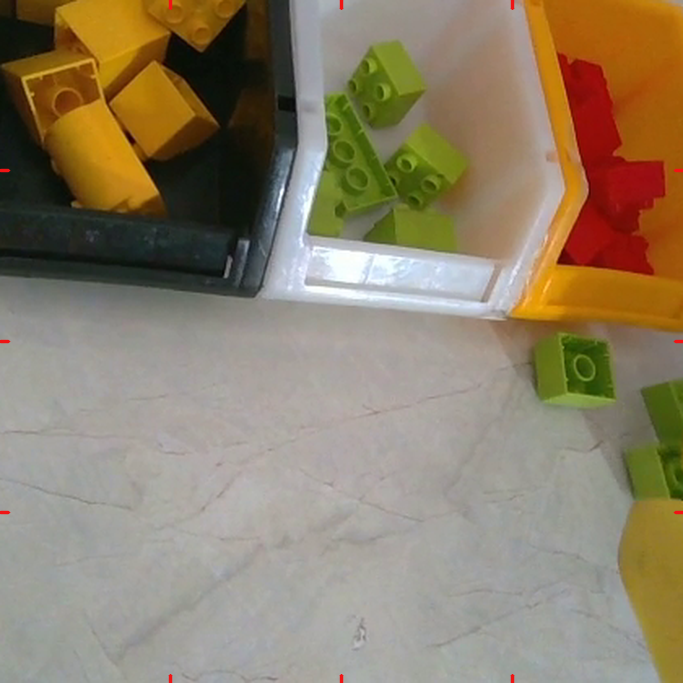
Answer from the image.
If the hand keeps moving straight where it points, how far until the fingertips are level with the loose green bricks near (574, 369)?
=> 19.6cm.
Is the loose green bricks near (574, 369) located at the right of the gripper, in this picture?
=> Yes.
